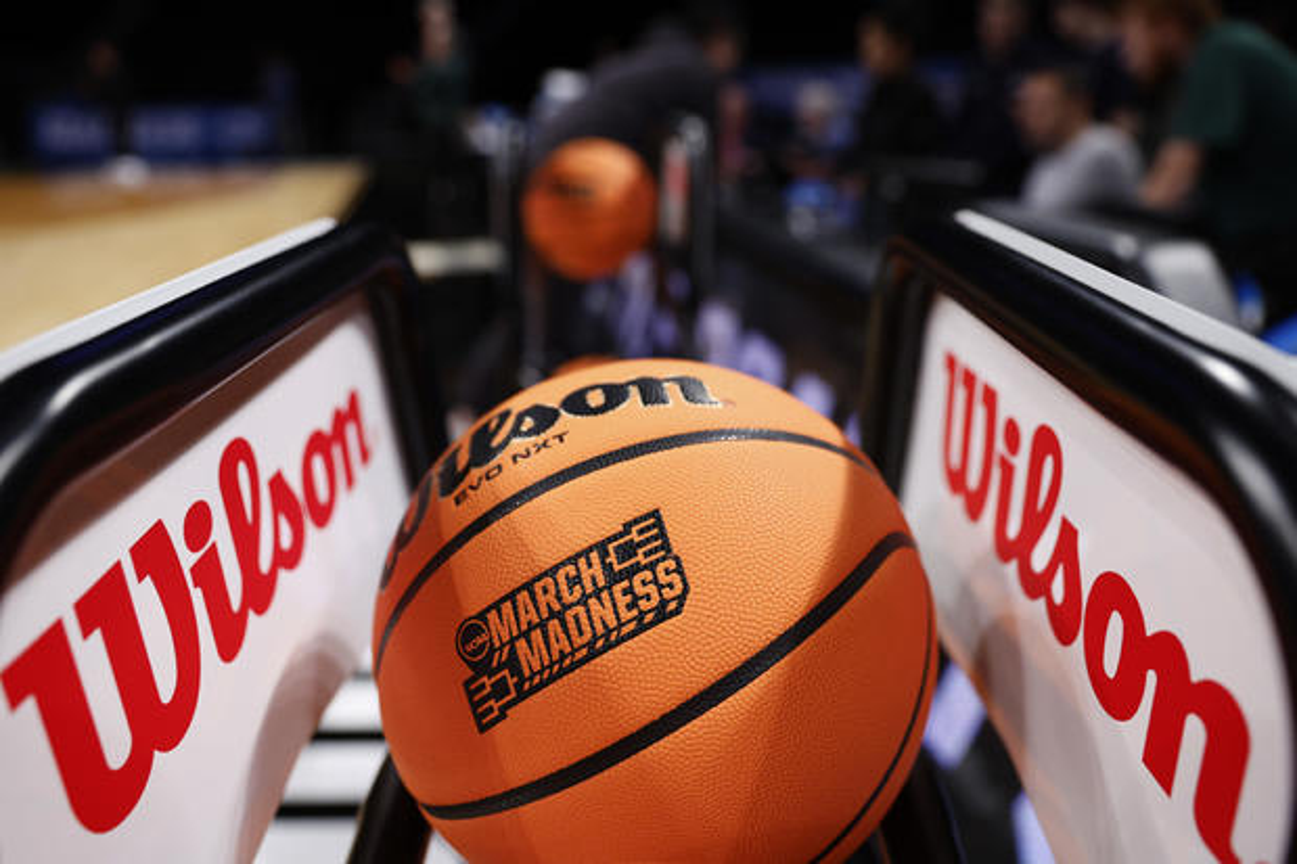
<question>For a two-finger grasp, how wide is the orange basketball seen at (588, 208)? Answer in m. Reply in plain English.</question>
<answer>Just about 0.24 metres.</answer>
